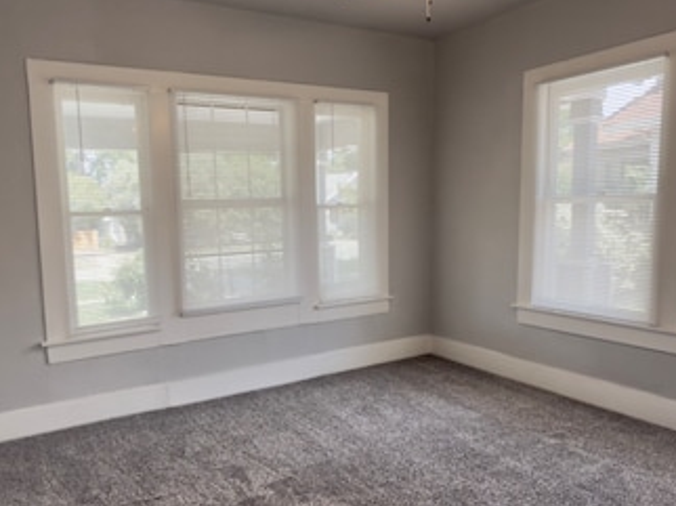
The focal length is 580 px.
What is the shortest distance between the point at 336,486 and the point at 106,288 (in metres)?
1.87

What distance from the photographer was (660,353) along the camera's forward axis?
3.46 meters

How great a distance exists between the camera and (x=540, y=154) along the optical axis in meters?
4.05

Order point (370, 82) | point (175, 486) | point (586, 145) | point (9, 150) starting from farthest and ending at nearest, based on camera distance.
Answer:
1. point (370, 82)
2. point (586, 145)
3. point (9, 150)
4. point (175, 486)

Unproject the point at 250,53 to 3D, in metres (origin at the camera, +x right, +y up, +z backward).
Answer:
(-0.61, 1.35, -3.95)

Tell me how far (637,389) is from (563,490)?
1.22 metres

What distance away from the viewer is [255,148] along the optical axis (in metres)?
4.01

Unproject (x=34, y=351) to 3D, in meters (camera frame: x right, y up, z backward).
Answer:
(-1.81, -0.59, -3.26)

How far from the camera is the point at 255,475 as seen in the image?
9.16 ft

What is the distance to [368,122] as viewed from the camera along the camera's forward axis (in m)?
4.58

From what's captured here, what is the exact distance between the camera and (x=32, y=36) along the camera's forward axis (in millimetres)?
3207

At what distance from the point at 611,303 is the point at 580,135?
109cm

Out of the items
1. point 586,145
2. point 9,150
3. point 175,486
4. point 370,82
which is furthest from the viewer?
point 370,82

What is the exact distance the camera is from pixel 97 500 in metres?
2.53

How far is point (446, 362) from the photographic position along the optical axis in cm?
480

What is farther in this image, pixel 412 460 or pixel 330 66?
pixel 330 66

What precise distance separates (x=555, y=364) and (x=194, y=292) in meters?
2.52

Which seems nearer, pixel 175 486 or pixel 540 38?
pixel 175 486

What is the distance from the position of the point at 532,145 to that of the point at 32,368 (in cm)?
353

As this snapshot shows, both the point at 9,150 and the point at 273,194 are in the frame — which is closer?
the point at 9,150

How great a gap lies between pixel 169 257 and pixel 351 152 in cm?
168

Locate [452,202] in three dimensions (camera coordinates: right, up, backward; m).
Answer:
(0.91, 0.40, -4.77)

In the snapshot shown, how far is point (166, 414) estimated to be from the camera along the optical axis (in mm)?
3594
